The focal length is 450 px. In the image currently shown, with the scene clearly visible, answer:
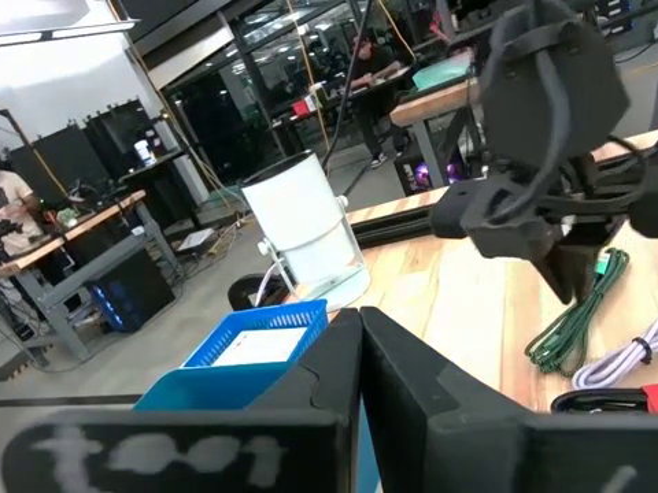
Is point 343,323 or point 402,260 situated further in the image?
point 402,260

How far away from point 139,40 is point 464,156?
4256 mm

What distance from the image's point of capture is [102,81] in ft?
15.257

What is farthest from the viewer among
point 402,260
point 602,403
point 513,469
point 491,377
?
point 402,260

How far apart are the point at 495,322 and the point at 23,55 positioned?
514.2 centimetres

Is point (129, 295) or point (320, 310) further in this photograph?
point (129, 295)

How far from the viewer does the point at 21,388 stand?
3.082 metres

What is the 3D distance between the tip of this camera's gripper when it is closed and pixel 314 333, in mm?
376

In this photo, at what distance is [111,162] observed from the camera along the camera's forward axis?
3.707 metres

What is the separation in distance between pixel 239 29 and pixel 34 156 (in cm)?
242.6

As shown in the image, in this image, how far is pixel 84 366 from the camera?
2.966 meters

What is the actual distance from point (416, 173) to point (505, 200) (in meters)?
2.384

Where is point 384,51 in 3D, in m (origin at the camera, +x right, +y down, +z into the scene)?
(0.461, -1.631, 3.722)

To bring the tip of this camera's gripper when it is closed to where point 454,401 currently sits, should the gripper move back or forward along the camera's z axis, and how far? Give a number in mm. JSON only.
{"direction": "back", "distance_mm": 48}

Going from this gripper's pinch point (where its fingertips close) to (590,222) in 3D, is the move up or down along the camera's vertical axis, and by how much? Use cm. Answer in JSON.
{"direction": "up", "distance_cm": 3.7}

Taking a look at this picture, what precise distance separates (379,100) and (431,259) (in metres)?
3.465

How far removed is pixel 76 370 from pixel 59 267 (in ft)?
2.370

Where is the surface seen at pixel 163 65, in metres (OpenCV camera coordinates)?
(-1.867, -2.051, 4.982)

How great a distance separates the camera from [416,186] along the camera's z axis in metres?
2.659

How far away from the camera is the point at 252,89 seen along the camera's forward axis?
15.449ft

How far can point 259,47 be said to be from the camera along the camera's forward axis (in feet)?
15.107

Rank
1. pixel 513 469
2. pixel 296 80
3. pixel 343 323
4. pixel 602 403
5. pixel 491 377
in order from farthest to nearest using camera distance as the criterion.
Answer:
pixel 296 80 → pixel 491 377 → pixel 602 403 → pixel 343 323 → pixel 513 469

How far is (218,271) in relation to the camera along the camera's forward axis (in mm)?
3575

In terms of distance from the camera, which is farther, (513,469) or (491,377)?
(491,377)

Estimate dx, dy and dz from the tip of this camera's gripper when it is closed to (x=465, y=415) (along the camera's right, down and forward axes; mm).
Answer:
(9, 2, -52)

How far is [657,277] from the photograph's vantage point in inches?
15.50

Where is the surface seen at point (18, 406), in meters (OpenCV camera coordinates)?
(-2.030, 1.044, 2.827)
